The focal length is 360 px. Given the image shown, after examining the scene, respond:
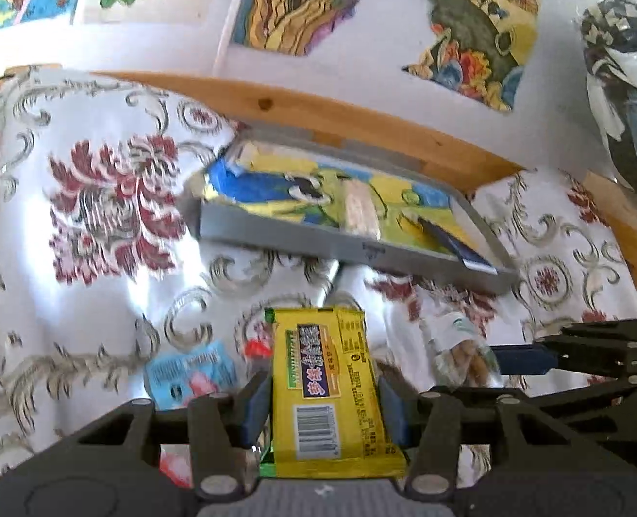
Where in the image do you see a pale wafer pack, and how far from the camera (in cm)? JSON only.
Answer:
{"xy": [361, 208], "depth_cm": 40.1}

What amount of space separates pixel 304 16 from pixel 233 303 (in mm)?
490

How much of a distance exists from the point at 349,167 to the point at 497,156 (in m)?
0.279

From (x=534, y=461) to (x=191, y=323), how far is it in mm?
281

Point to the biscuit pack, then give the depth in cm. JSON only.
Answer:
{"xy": [460, 351], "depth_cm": 16.4}

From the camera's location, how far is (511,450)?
0.061 metres

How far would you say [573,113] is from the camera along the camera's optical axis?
60.6 cm

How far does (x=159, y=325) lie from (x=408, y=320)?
0.733ft

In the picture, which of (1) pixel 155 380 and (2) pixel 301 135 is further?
(2) pixel 301 135

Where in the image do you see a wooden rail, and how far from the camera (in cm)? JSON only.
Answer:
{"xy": [346, 115], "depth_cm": 53.3}

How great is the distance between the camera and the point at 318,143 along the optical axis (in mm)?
551

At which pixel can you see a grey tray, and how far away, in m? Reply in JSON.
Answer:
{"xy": [361, 252], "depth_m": 0.351}

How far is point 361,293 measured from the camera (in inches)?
13.11

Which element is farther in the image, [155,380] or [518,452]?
[155,380]

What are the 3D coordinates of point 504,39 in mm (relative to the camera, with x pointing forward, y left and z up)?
(534, -352, 437)

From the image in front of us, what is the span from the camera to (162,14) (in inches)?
18.43

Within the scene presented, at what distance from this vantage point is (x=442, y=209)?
0.557 m

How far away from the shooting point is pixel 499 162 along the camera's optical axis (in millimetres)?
583

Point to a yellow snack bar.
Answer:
(327, 382)

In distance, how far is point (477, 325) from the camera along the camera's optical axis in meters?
0.331

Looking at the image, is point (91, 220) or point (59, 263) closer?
point (59, 263)

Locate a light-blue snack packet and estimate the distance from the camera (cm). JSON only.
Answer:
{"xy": [192, 372], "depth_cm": 24.2}

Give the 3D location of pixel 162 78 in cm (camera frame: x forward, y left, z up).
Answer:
(46.5, 23.7, 28.1)
